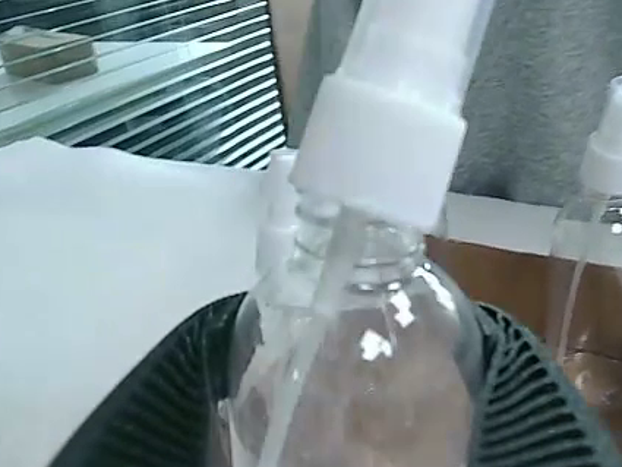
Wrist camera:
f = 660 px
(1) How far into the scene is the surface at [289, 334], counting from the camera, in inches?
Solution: 4.2 in.
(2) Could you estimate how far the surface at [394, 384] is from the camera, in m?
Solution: 0.103 m.
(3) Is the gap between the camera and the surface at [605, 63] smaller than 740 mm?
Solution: Yes.
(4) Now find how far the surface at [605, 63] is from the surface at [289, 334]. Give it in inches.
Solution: 15.8 in.
